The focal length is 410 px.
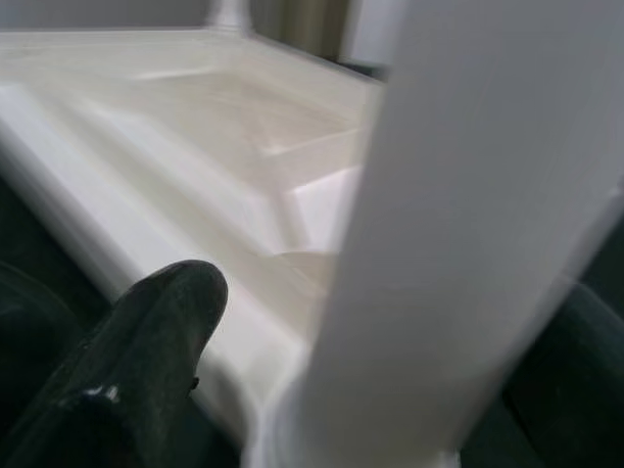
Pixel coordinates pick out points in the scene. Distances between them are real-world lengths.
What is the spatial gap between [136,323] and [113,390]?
11mm

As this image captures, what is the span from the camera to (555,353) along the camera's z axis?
66 millimetres

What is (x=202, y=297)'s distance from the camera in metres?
0.082

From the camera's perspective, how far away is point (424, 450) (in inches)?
2.88

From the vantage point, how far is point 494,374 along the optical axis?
0.225ft

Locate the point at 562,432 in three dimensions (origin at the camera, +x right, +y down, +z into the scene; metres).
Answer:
(0.039, 0.031, 0.064)

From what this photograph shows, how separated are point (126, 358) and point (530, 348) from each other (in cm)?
6.2

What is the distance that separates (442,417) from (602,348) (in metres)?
0.027

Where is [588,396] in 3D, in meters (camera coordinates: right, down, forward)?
(0.041, 0.024, 0.062)

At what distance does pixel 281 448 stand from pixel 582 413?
5.5cm

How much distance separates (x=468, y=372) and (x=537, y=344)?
0.040 ft

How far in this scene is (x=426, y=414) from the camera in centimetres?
7.0

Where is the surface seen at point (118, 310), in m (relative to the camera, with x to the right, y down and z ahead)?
(-0.033, 0.013, 0.070)

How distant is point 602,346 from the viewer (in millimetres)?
62

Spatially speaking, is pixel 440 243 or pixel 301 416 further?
pixel 301 416

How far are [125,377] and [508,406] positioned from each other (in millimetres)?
61

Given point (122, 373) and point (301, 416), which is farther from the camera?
point (301, 416)

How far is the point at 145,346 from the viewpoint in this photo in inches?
2.43

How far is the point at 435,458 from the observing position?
0.245ft

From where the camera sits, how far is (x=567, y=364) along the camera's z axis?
65mm
